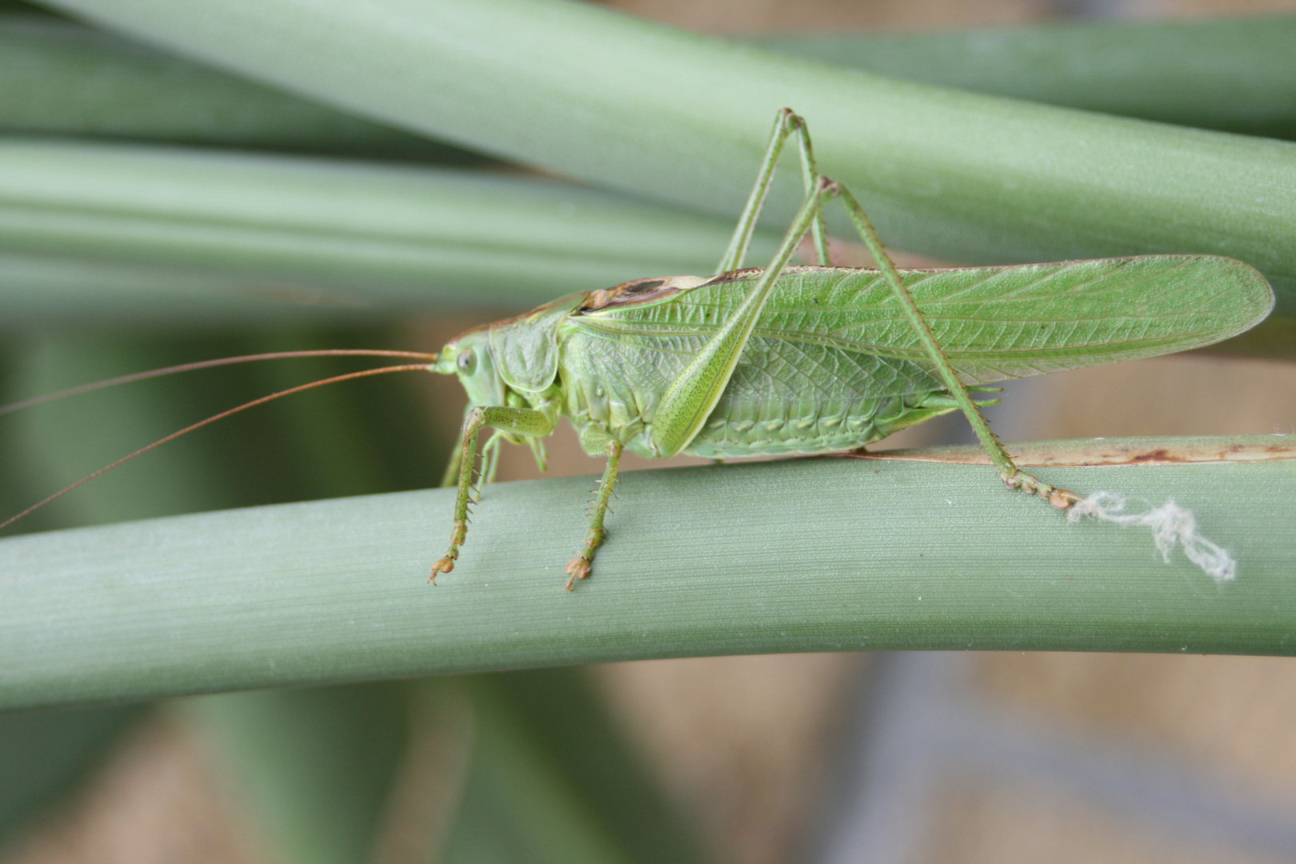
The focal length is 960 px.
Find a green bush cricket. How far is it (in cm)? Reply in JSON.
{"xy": [818, 349], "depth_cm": 6.1}
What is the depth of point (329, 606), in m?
0.045
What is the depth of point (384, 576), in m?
0.046
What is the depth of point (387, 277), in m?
0.070
